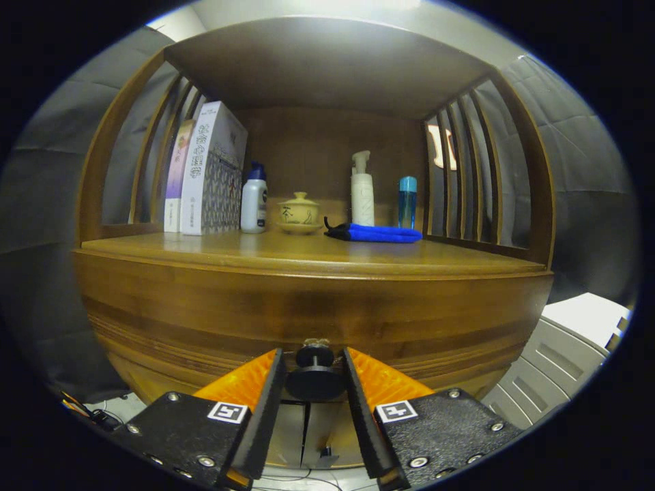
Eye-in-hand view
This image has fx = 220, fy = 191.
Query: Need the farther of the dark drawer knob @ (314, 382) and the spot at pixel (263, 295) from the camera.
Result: The spot at pixel (263, 295)
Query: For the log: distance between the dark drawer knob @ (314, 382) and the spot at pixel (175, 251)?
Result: 0.145 m
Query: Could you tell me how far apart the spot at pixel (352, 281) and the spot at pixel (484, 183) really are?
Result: 0.317 m
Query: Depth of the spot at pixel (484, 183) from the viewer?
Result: 0.288 m
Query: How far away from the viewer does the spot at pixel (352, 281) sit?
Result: 0.149 m
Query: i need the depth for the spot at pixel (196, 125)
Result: 0.249 m
